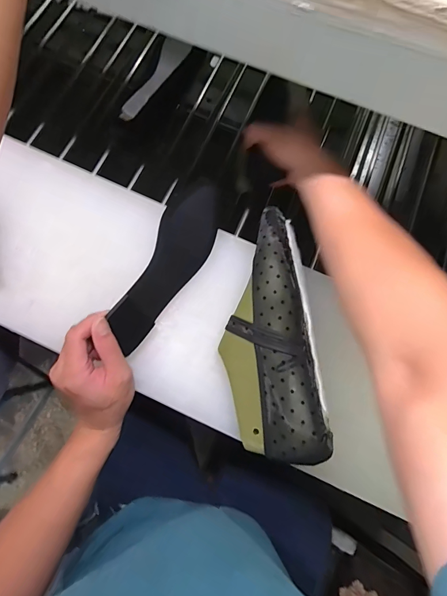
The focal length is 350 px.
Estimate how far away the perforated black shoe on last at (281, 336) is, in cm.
42.4
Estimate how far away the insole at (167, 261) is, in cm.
45.5
